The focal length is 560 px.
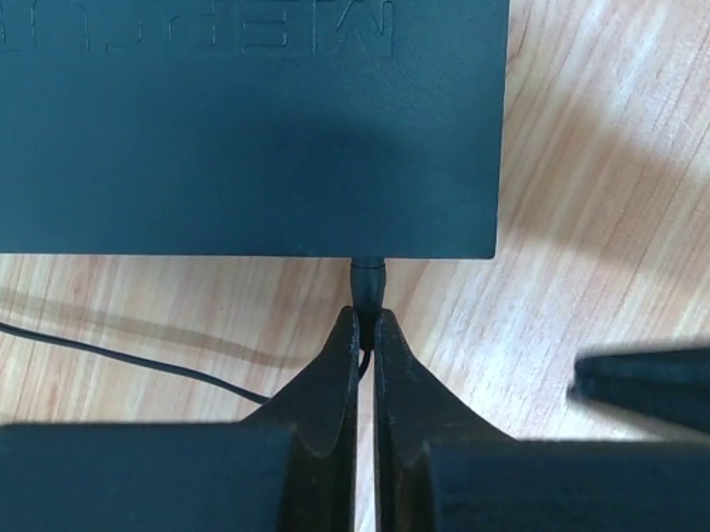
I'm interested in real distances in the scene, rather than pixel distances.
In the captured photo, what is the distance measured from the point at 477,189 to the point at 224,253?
0.189 feet

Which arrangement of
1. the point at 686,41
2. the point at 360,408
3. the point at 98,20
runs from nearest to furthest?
the point at 360,408
the point at 98,20
the point at 686,41

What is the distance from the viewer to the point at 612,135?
141 mm

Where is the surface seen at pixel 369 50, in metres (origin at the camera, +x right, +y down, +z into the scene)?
(0.003, -0.045, 0.114)

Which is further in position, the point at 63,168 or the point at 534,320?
the point at 534,320

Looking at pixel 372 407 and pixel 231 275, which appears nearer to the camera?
pixel 372 407

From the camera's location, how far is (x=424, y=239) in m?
0.122

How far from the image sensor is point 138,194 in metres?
0.122

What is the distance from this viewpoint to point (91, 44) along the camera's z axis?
11.5cm

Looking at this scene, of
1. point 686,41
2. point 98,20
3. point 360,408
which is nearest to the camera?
point 360,408

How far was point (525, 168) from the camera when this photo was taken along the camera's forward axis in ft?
0.472

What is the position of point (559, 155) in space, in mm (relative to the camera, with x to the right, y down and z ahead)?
(54, -29, 143)

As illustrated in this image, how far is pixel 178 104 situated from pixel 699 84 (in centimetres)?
12.8

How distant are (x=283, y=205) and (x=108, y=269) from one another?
6.1 cm

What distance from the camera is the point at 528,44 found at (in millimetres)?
137

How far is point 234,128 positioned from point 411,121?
0.038 m

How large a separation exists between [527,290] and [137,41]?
4.44 inches

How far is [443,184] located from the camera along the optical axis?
0.392 feet

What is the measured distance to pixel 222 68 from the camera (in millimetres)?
116

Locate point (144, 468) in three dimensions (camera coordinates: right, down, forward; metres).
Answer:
(-0.012, 0.012, 0.033)

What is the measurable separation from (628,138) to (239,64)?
0.099m

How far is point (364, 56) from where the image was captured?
11.4cm
